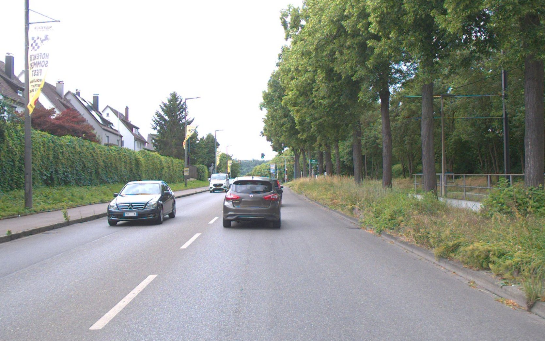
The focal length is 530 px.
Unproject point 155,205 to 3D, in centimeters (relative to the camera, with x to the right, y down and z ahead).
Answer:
(-397, 113, 1793)

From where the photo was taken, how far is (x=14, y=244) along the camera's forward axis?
44.4 feet

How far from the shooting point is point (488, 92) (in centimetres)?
4198

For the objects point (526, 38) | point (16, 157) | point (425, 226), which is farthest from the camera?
point (16, 157)

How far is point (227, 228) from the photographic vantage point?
51.2ft

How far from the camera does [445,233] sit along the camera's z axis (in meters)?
10.1

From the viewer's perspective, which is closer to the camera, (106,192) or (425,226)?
(425,226)

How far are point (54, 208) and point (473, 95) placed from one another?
33623 millimetres

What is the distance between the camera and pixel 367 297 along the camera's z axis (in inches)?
269

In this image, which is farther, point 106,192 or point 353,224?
point 106,192

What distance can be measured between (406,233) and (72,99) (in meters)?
71.7

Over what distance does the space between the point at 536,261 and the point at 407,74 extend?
1909 cm

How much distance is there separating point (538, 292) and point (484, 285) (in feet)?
4.87

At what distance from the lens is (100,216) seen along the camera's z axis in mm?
21803

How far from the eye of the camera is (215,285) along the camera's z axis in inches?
297

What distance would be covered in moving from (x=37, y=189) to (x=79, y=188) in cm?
687

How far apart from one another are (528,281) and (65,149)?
2875 cm

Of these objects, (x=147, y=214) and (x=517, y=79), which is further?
(x=517, y=79)

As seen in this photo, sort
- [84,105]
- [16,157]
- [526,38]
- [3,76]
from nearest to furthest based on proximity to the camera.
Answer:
1. [526,38]
2. [16,157]
3. [3,76]
4. [84,105]

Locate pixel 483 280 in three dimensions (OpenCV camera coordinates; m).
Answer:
(3.17, 1.56, 7.86)

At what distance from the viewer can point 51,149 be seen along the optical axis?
28793 millimetres

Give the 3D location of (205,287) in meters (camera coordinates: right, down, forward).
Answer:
(-0.95, 1.57, 7.46)

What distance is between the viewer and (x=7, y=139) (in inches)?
904
